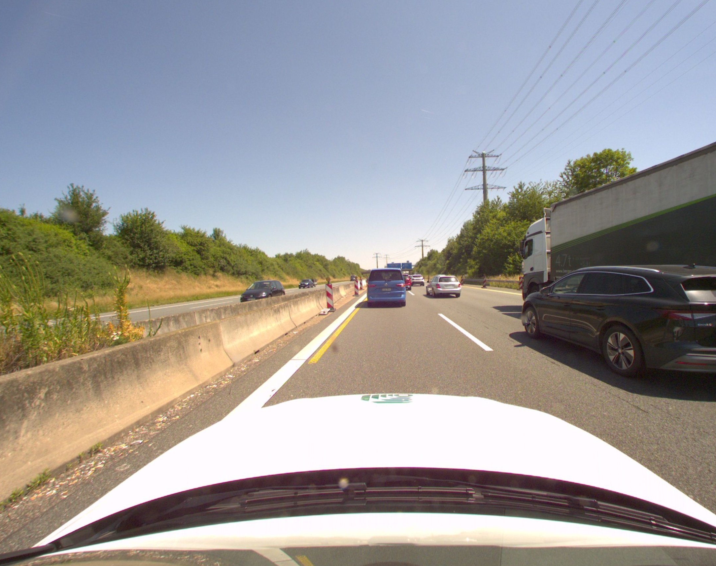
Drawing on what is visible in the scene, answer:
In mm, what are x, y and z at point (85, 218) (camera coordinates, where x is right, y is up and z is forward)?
(-25911, 6196, 32758)

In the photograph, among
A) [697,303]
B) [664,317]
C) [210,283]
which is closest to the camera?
[697,303]

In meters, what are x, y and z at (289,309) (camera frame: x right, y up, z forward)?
(-1.98, -0.77, 9.62)

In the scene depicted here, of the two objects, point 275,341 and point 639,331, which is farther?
point 275,341

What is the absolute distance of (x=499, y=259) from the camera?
41319 mm

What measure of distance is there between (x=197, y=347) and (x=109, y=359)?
1506mm

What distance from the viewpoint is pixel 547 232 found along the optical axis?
1174 cm

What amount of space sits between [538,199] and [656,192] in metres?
42.2

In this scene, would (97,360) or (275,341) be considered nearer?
(97,360)

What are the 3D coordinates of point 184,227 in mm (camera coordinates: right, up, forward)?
(-26374, 8462, 51129)

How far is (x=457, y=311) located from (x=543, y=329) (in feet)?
19.8

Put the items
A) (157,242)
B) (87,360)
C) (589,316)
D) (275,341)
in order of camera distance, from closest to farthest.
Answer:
(87,360)
(589,316)
(275,341)
(157,242)

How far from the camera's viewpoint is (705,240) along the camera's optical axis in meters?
5.71

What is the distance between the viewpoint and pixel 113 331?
4.25 m

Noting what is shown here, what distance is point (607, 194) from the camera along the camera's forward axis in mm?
8279

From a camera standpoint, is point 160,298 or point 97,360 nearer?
point 97,360

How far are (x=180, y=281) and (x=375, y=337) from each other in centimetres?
4193

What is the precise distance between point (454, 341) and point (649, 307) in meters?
3.64

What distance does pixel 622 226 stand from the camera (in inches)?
308

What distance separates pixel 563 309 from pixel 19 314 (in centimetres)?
773

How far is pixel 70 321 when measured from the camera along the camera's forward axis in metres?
3.62

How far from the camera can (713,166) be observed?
5.49 meters

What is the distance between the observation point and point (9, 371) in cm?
315
